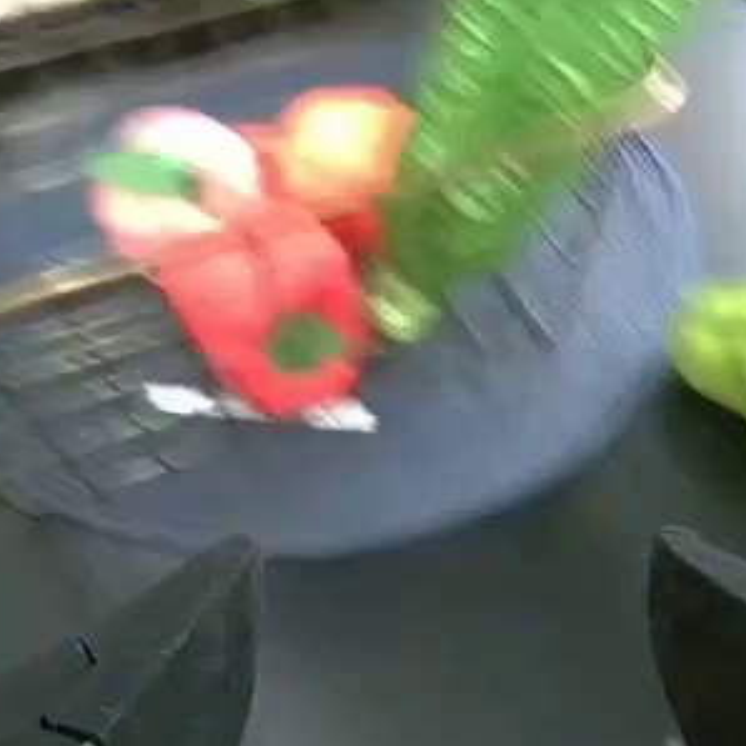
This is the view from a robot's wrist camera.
How wide must the gripper open to fit around the red pepper at (259, 281)?
A. 0.07 meters
B. 0.14 meters

A

Depth estimate for the red pepper at (259, 281), please.
A. 0.16 meters
B. 0.05 meters
C. 0.09 meters
D. 0.30 meters

D

